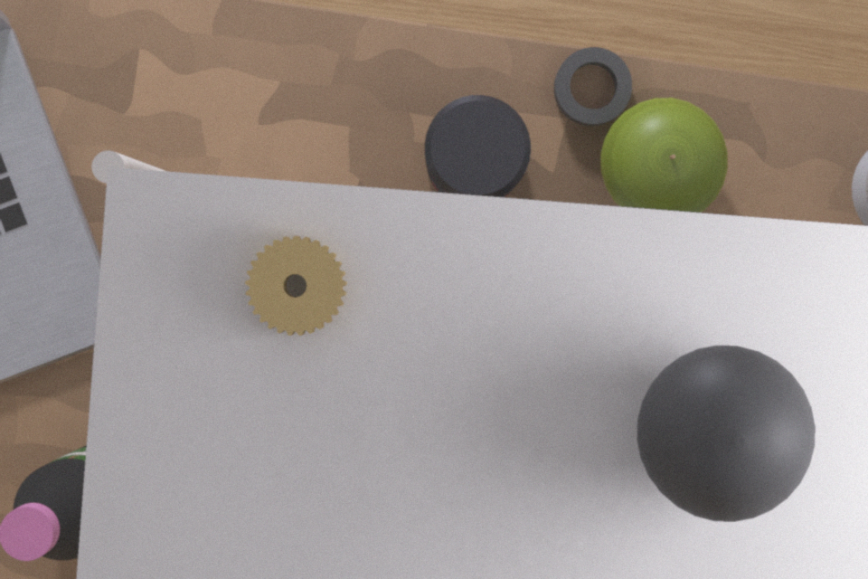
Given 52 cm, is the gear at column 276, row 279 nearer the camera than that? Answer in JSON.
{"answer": false}
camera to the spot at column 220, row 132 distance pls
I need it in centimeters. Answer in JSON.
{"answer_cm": 121.4}
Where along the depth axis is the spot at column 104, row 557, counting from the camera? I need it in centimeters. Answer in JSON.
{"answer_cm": 70.5}
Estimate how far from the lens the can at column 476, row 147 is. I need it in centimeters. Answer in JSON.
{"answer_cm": 109.1}
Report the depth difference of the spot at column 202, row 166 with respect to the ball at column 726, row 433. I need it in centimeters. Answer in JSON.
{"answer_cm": 57.6}
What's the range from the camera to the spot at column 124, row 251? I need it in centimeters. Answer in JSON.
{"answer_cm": 70.4}
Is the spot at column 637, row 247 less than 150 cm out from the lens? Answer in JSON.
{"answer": true}
